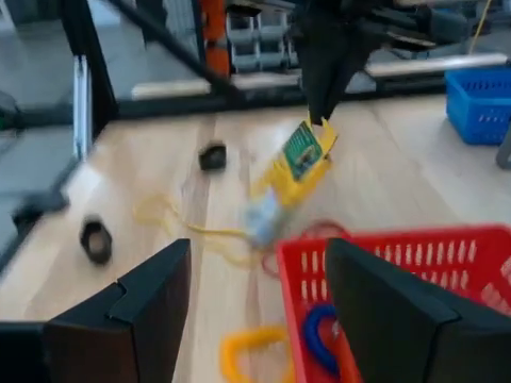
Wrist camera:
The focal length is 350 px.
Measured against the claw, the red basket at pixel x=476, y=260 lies right.
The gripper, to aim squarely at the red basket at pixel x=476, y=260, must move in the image down.
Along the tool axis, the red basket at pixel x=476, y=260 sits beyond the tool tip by 107 mm.
